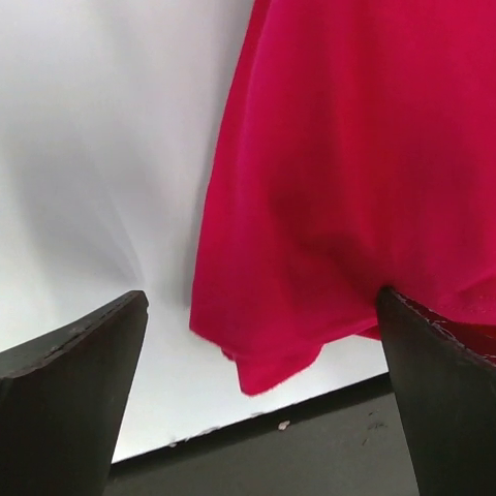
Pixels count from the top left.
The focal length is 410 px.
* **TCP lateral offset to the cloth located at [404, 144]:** 0.05m to the right
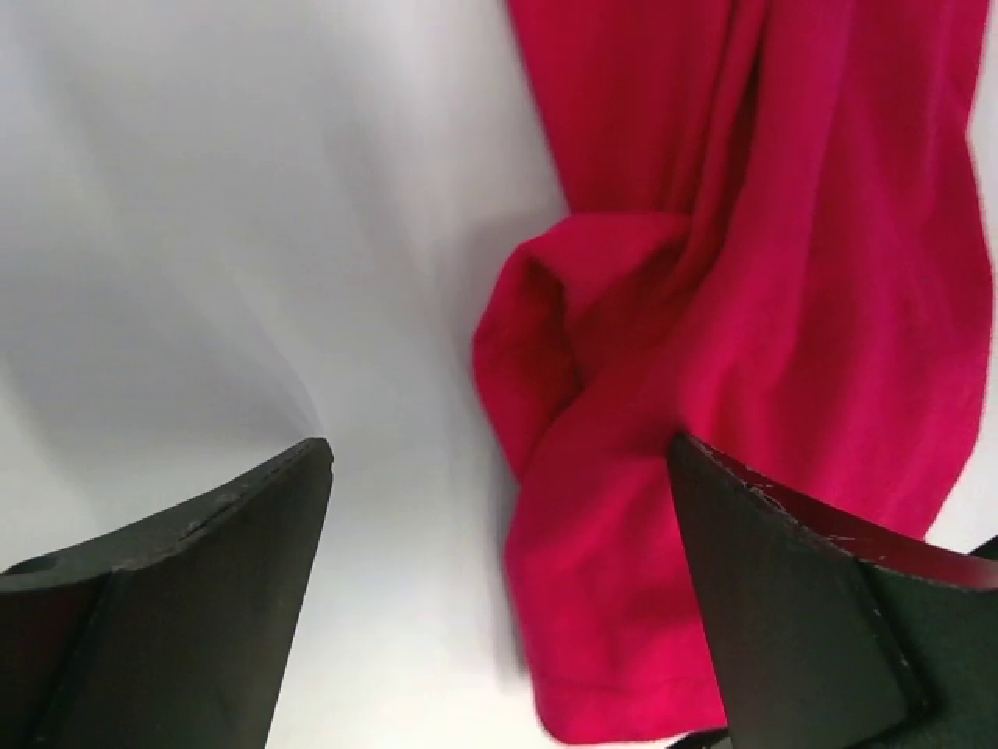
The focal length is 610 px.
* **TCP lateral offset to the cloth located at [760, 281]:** 0.06m to the right
